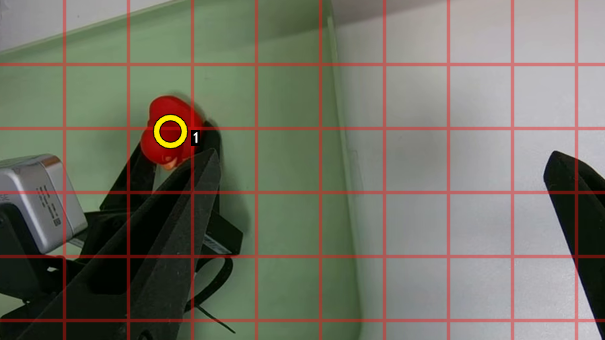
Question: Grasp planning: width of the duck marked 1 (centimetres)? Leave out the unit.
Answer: 3.6

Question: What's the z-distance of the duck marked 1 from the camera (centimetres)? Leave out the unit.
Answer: 28.7

